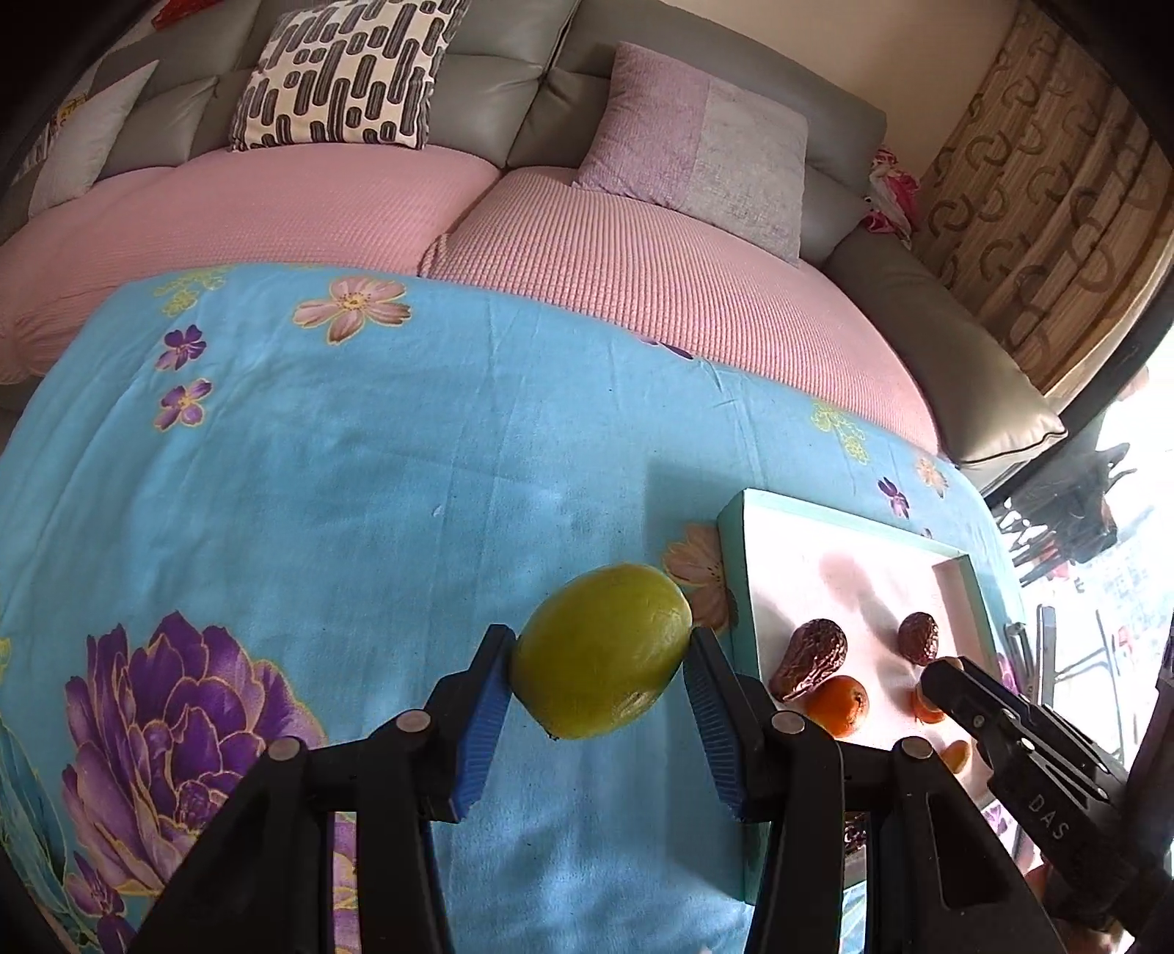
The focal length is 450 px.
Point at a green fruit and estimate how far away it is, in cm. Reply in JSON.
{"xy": [596, 654], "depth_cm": 9.8}
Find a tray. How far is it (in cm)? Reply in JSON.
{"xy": [800, 561], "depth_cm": 27.6}
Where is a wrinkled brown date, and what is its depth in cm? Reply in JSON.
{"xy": [817, 650], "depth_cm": 21.0}
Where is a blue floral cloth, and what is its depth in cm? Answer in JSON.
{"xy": [279, 492], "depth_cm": 18.6}
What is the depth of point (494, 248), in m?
0.39
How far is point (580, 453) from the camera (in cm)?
26.5
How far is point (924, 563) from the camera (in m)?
0.33
